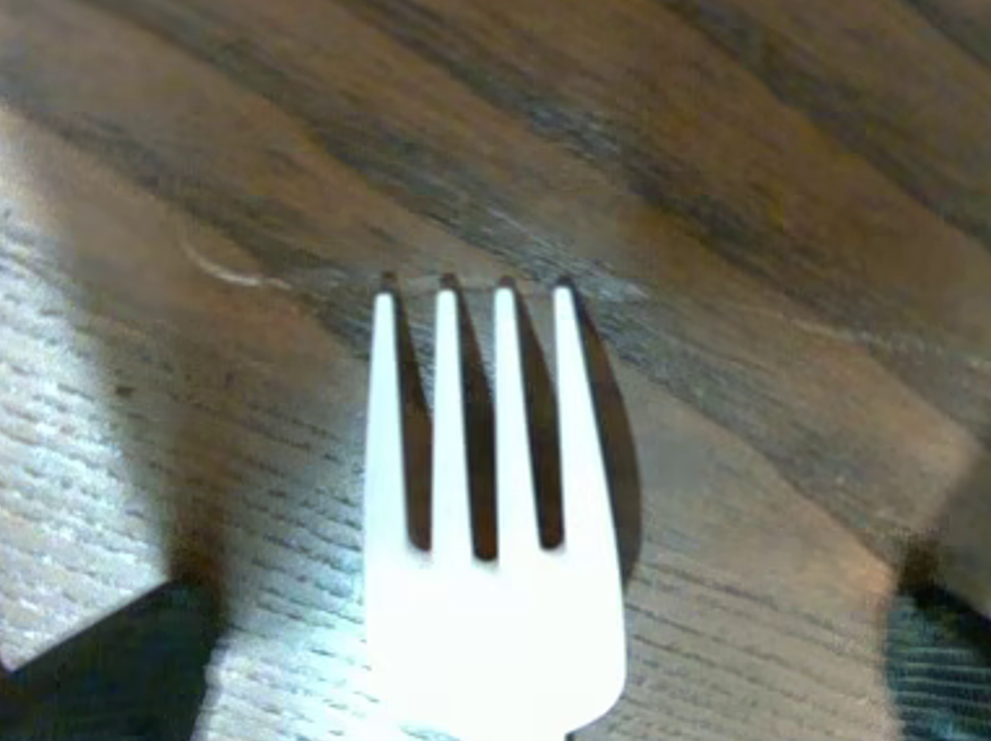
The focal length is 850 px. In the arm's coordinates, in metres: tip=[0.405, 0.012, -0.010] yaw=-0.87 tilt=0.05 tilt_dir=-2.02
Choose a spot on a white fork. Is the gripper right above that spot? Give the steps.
White fork: pixel (495, 633)
Spot straight below the gripper: (531, 630)
Error right in the picture ≈ -0.004 m
Error up in the picture ≈ 0.006 m
Picture right, in the arm's axes = (cos(yaw), sin(yaw)) = (cos(-0.87), sin(-0.87)) = (0.645, -0.764)
Picture up, in the arm's axes = (-sin(yaw), cos(yaw)) = (0.764, 0.645)
Move = error right · picture right + error up · picture up = -0.004 · (0.645, -0.764) + 0.006 · (0.764, 0.645) = (0.002, 0.007) m
Target = tip + move = (0.405, 0.012) + (0.002, 0.007) = (0.407, 0.019) m
Length of the move = √(0.002² + 0.007²) = 0.007 m
Lined up (within 0.02 m)? 0.007 < 0.02, so yes
